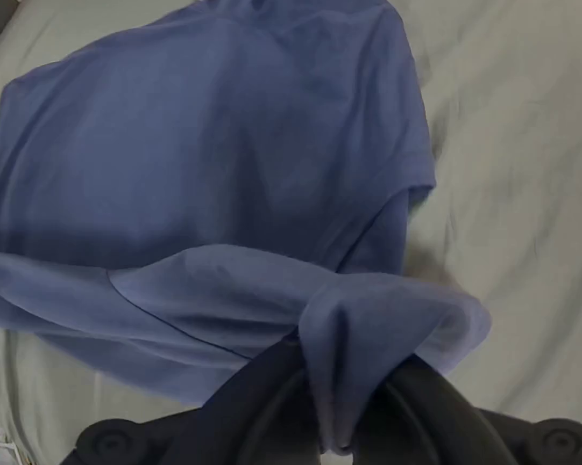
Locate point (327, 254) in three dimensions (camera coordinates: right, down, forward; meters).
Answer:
(0.021, 0.013, 0.178)

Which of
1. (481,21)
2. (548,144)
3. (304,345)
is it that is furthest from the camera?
(481,21)

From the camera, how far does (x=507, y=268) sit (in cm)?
15.2

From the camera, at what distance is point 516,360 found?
14.1cm

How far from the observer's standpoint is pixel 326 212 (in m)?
0.18

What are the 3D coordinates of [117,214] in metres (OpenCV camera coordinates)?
(-0.140, -0.011, 0.223)

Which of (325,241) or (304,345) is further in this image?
(325,241)

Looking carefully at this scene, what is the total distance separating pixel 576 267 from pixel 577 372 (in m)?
0.07

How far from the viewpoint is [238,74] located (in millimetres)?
221

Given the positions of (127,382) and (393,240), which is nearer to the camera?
(393,240)

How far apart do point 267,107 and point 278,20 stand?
88 mm

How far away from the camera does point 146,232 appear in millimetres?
213

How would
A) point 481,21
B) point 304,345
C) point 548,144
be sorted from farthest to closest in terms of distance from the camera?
1. point 481,21
2. point 548,144
3. point 304,345

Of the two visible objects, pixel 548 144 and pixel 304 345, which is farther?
pixel 548 144

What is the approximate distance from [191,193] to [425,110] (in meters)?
0.17

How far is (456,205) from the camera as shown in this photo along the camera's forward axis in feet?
0.55

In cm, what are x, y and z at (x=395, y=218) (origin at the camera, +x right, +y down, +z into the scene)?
(6.0, -0.8, 17.0)

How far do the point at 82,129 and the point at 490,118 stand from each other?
0.37 meters

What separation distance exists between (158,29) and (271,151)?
0.22m

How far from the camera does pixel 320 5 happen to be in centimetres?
20.4

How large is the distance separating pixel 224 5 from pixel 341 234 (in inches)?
10.08

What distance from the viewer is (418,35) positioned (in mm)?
191

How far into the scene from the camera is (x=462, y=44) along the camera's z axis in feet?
0.60
